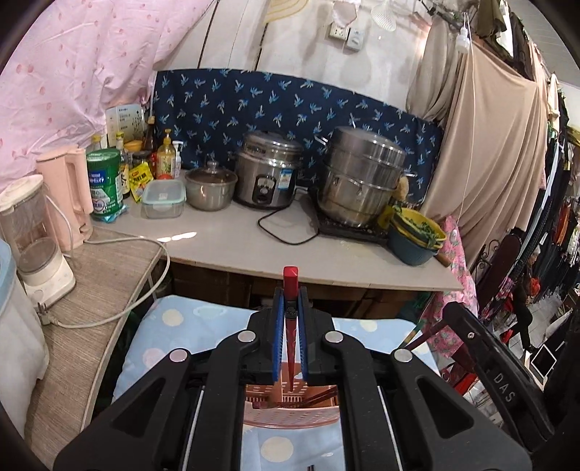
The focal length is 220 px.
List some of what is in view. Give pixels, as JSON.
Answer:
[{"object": "red chopstick", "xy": [290, 326]}]

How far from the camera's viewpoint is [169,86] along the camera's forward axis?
74.8 cm

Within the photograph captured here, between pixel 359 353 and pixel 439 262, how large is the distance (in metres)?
0.992

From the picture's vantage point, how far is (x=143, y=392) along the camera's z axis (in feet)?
0.141

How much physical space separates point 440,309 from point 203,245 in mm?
977

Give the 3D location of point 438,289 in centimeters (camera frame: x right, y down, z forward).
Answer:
(53.1, 19.7, 65.9)

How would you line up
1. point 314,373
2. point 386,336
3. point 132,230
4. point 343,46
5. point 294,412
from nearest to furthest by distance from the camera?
point 314,373 → point 294,412 → point 386,336 → point 132,230 → point 343,46

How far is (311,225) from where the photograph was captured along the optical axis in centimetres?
81.1

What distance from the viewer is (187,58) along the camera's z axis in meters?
0.749

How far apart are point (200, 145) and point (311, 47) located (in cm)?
73.6

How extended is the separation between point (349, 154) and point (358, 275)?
0.375 m

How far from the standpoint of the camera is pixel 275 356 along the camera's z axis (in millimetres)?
71

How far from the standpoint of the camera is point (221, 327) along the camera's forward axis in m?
0.419

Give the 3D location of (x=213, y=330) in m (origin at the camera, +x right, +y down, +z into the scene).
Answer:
(-0.157, 0.195, 0.407)

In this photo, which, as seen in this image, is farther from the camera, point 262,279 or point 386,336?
point 262,279

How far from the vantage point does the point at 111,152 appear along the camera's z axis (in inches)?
18.75

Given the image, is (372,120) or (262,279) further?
(372,120)

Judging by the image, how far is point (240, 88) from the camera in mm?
796
